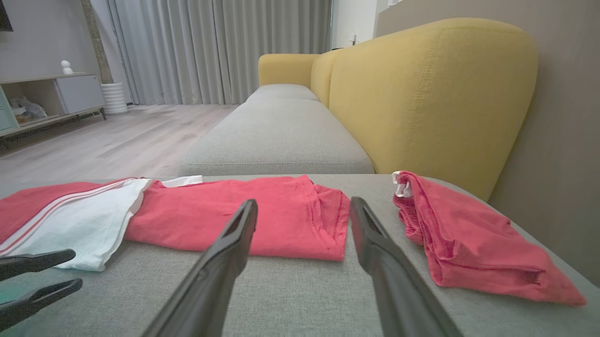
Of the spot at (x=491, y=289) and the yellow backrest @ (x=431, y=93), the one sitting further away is the yellow backrest @ (x=431, y=93).
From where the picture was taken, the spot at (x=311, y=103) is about 1322 mm away.
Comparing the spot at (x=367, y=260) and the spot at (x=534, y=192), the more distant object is the spot at (x=534, y=192).
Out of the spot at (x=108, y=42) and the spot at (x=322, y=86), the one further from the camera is the spot at (x=108, y=42).
